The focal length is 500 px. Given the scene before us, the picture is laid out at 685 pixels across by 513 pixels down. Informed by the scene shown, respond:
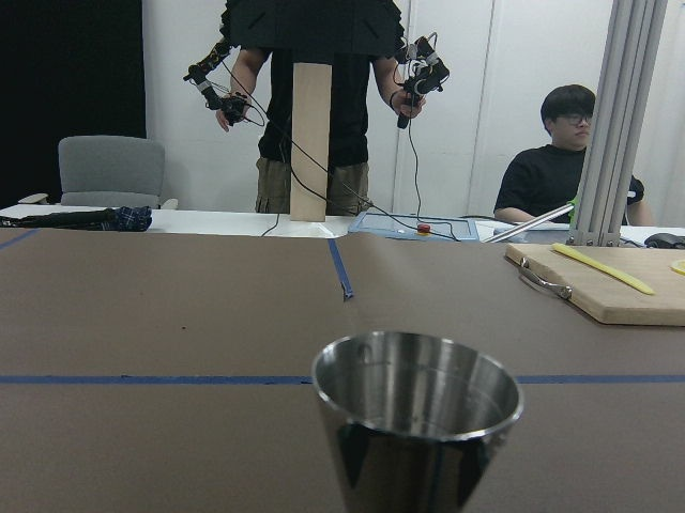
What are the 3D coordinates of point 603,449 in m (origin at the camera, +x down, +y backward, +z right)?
(0.108, -0.282, 0.148)

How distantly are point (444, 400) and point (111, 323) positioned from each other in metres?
0.347

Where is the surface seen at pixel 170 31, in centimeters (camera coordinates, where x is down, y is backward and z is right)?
(-108.2, -235.7, -81.7)

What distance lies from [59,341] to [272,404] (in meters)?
0.182

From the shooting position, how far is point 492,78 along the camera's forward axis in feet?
8.448

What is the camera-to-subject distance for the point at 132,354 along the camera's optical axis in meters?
0.359

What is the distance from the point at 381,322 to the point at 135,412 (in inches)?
8.55

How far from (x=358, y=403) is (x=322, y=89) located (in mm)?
1209

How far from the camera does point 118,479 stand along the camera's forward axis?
9.38 inches

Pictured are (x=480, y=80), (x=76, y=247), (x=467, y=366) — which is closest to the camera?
(x=467, y=366)

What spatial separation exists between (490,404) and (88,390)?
0.900 ft

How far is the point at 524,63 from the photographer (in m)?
2.576

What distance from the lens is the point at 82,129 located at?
7.572 ft

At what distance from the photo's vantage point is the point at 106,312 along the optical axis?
1.400ft

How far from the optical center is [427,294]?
1.696 ft

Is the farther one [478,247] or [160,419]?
[478,247]

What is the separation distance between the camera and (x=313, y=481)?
0.803 feet

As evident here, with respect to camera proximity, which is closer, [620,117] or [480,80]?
[620,117]

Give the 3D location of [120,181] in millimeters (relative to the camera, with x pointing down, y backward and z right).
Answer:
(-350, -2224, -995)

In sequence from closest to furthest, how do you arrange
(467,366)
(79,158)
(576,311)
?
(467,366), (576,311), (79,158)

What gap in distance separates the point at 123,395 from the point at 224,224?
96.4 cm

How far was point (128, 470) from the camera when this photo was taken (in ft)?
0.802

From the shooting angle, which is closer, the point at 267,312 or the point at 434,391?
the point at 434,391
